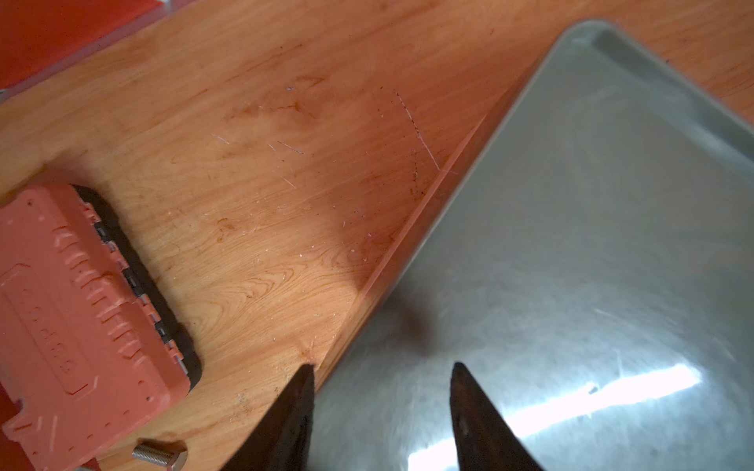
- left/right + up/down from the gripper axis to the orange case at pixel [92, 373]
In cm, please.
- You'd move 30.8 cm left and 16.9 cm down.
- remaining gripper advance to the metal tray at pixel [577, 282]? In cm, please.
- 2.4 cm from the fingertips.
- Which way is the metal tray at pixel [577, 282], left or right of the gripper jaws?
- Easy: right.
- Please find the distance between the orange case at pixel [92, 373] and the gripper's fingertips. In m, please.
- The gap is 0.373 m.
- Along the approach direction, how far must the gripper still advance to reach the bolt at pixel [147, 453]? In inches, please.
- That'd be 4.5 in.
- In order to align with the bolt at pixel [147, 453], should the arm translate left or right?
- Pretty sure it's left.
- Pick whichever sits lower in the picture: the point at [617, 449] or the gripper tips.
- In the picture, the point at [617, 449] appears lower than the gripper tips.
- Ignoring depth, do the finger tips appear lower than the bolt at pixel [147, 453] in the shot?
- No.
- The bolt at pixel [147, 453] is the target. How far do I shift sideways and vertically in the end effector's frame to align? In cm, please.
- It's 29.5 cm left and 30.2 cm down.
